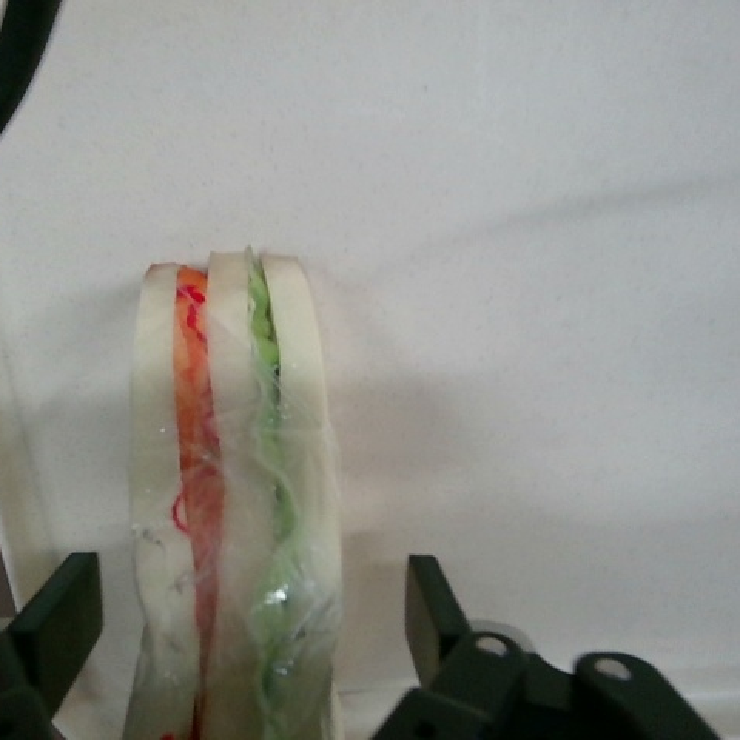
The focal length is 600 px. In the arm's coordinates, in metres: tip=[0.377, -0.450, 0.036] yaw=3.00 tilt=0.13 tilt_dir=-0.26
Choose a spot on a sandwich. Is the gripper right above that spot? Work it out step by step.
Sandwich: at (238, 494)
Spot straight below the gripper: (257, 569)
Error right in the picture ≈ -0.002 m
Error up in the picture ≈ 0.026 m
Picture right, in the arm's axes = (cos(yaw), sin(yaw)) = (cos(3.00), sin(3.00)) = (-0.990, 0.141)
Picture up, in the arm's axes = (-sin(yaw), cos(yaw)) = (-0.141, -0.990)
Move = error right · picture right + error up · picture up = -0.002 · (-0.990, 0.141) + 0.026 · (-0.141, -0.990) = (-0.002, -0.026) m
New position = tip + move = (0.377, -0.450) + (-0.002, -0.026) = (0.375, -0.476) m
Distance to move = √((-0.002)² + (-0.026)²) = 0.026 m
Lined up (within 0.02 m)? 0.026 ≥ 0.02, so no
